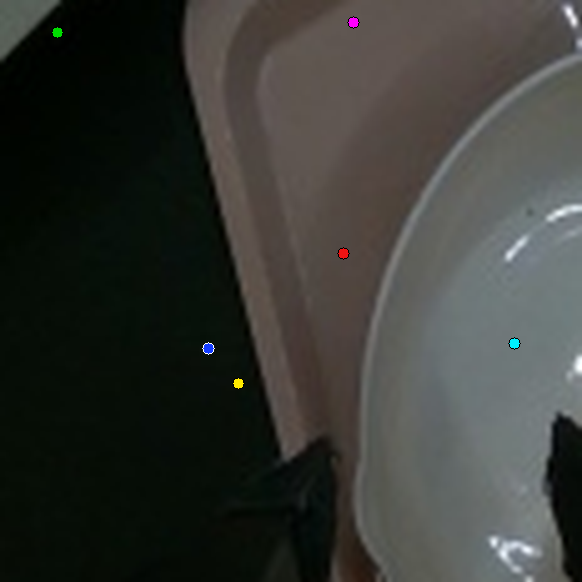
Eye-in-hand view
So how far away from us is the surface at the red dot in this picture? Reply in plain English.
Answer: The surface at the red dot sits 19.9 centimetres from the camera.
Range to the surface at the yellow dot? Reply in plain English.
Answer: From where the picture was taken, the surface at the yellow dot is about 20.6 centimetres away.
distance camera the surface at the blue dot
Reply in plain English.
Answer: The distance from the camera to the surface at the blue dot is 20.8 centimetres.
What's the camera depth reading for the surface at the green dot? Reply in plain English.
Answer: Relative to the camera, the surface at the green dot sits at a depth of 21.2 centimetres.
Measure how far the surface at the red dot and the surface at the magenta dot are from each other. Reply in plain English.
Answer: A string stretched from the surface at the red dot to the surface at the magenta dot would measure 4.3 centimetres.
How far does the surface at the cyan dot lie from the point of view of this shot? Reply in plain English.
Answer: By my estimate, the surface at the cyan dot is 19.0 centimetres from the camera.
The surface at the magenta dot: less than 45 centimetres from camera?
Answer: yes
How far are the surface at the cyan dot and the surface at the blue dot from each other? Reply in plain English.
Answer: The distance from the surface at the cyan dot to the surface at the blue dot is 7.8 centimetres.
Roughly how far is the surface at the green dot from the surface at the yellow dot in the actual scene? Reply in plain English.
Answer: The estimated distance from the surface at the yellow dot to the surface at the green dot is 8.0 centimetres.
